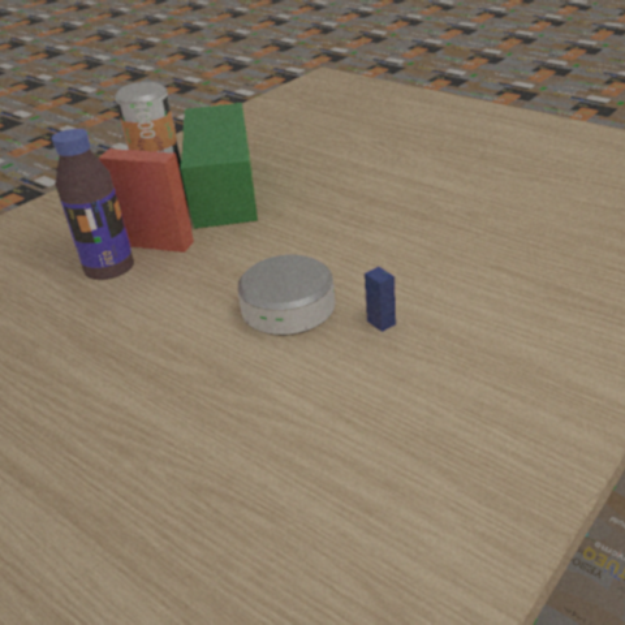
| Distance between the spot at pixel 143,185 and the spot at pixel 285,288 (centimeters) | 20 cm |
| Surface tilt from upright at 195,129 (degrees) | 90° |
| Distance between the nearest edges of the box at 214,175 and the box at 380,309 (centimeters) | 22 cm |
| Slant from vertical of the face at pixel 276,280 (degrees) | 90° |
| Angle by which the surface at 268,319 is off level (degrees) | 90° |
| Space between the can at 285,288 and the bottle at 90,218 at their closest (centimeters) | 14 cm |
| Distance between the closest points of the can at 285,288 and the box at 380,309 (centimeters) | 3 cm |
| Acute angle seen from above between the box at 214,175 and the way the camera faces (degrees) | 3° |
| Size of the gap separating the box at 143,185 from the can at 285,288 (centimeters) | 11 cm |
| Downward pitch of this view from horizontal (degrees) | 36° |
